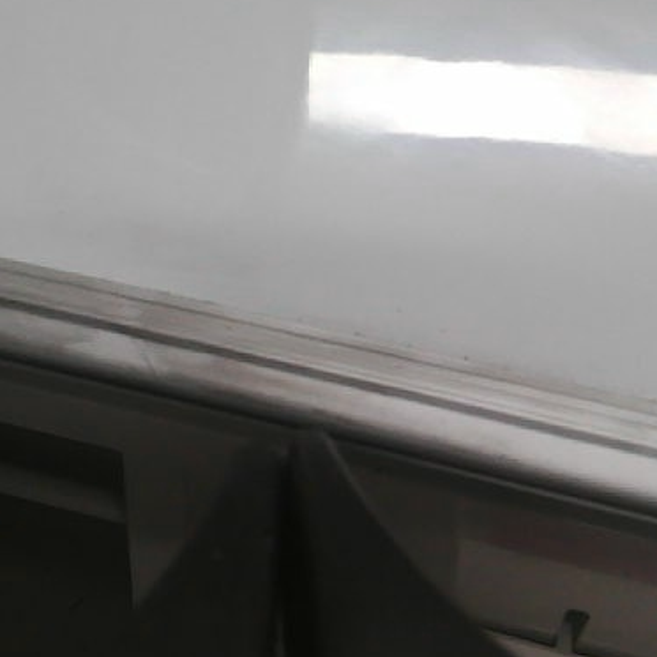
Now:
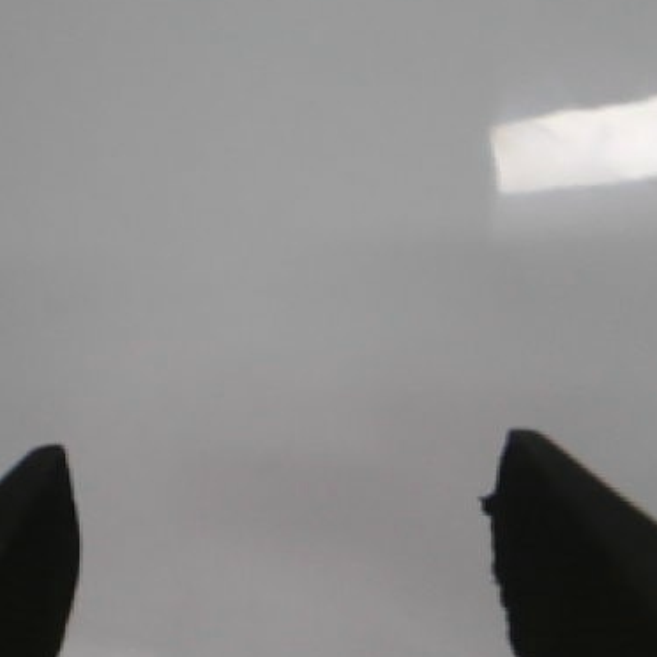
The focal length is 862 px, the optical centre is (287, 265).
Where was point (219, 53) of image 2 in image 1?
out of view
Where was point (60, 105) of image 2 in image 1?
out of view
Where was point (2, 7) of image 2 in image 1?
out of view
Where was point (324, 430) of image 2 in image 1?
out of view
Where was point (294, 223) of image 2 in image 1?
out of view
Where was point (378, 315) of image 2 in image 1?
out of view
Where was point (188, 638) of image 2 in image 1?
out of view
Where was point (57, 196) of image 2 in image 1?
out of view
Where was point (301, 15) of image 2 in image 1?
out of view
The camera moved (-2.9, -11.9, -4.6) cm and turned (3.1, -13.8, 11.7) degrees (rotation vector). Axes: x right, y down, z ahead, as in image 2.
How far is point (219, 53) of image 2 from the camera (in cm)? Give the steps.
In image 1: out of view, so can't triangulate
Depth by eye ≈ 33.8 cm
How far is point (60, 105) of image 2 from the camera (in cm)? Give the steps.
In image 1: out of view, so can't triangulate
Depth by eye ≈ 36.2 cm
